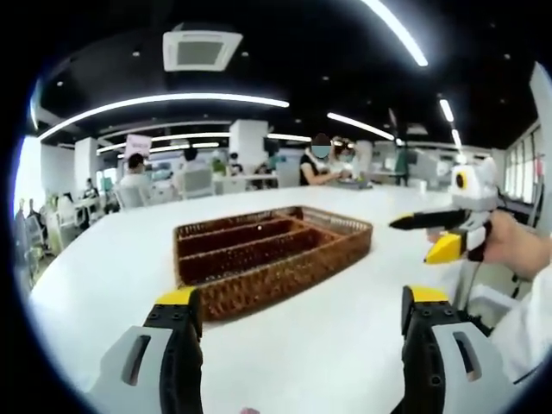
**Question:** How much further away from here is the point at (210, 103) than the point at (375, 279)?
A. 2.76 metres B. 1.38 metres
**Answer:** A.

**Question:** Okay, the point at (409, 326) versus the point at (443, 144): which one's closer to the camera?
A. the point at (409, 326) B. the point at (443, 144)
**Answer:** A.

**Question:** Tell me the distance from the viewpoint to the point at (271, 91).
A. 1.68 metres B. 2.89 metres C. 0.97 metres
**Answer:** B.

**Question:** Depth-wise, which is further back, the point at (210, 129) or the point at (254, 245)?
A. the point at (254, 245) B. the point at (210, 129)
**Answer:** B.

